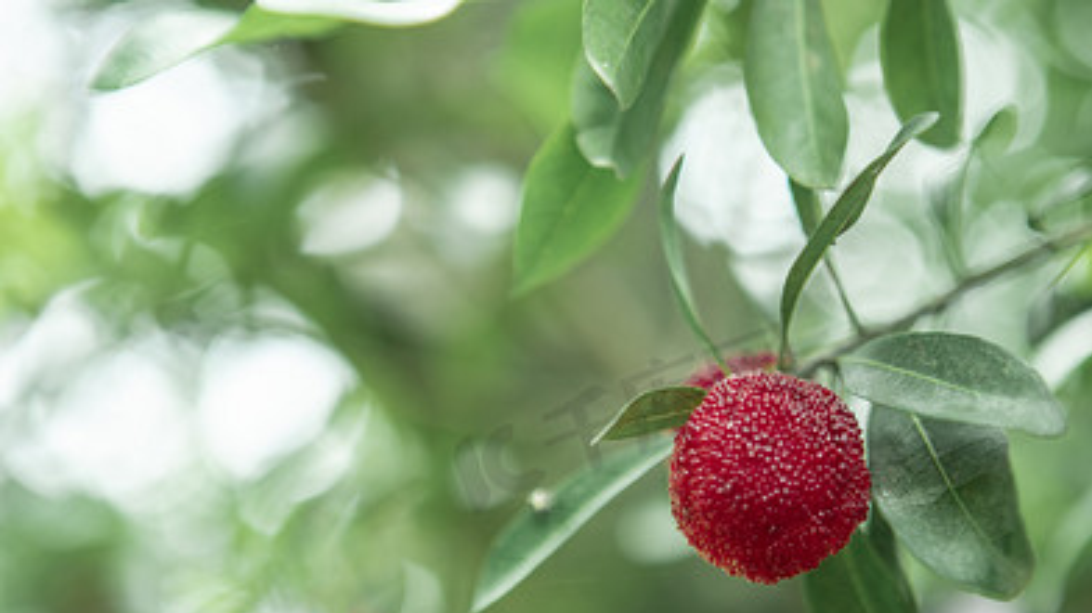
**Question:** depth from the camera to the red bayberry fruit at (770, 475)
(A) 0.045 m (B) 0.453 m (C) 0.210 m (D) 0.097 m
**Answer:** C

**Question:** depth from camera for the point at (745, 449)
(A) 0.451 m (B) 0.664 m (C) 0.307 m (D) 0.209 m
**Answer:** D

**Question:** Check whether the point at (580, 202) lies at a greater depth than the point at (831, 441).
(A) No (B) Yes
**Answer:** B

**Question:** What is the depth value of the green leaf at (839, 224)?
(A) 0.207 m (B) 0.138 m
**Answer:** A

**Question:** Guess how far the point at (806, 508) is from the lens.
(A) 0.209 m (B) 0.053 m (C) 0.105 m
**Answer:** A

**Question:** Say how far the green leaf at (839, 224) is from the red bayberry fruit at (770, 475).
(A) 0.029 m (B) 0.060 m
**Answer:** A

